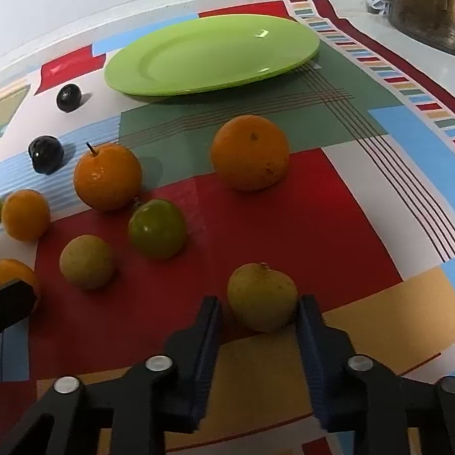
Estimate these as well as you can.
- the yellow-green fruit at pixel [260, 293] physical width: 27 millimeters
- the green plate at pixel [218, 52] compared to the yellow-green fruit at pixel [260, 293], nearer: The yellow-green fruit
